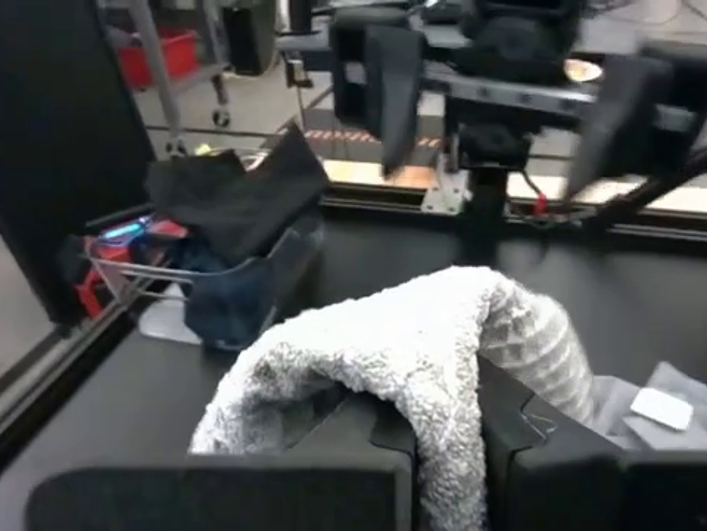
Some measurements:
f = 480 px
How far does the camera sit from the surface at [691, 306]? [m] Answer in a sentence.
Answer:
Seen from the camera, the surface at [691, 306] lies at a depth of 0.486 m.
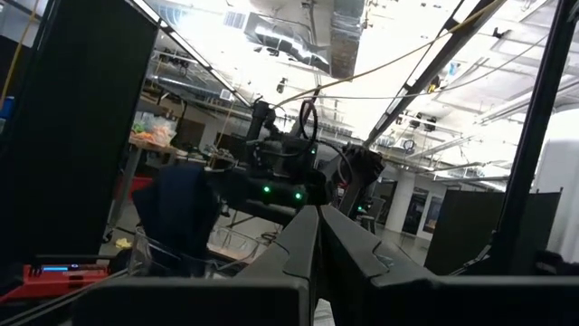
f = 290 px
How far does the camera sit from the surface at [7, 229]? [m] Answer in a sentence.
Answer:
Seen from the camera, the surface at [7, 229] lies at a depth of 1.293 m.
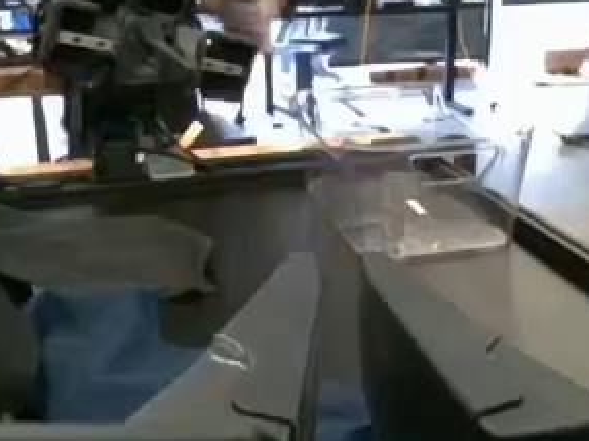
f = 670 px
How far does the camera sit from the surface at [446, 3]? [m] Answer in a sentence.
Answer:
Seen from the camera, the surface at [446, 3] lies at a depth of 4.295 m.
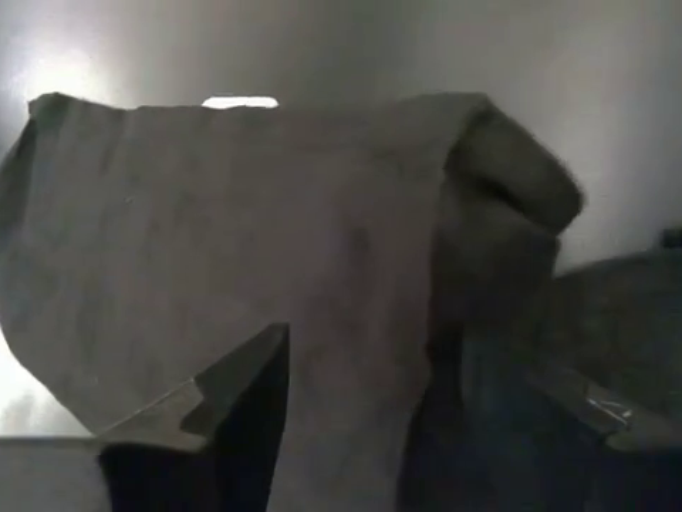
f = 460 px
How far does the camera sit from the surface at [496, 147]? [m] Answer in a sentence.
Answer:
Seen from the camera, the surface at [496, 147] lies at a depth of 0.114 m.
